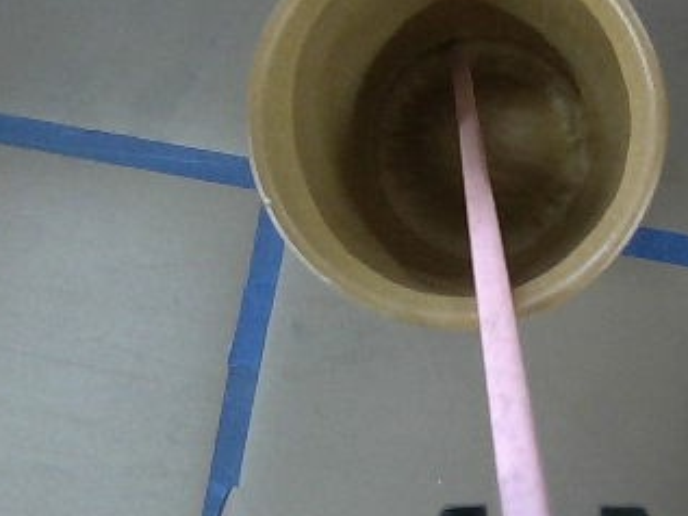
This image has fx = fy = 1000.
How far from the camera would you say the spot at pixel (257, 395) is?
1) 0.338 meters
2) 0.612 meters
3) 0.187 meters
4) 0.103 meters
1
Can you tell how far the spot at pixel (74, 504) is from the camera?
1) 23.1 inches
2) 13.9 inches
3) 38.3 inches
2
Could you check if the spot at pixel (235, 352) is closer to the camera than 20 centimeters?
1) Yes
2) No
2
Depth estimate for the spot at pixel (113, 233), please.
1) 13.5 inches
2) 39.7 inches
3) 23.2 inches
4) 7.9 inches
1
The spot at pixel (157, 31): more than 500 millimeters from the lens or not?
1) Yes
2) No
2
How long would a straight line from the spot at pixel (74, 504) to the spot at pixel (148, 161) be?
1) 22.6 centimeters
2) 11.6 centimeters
2
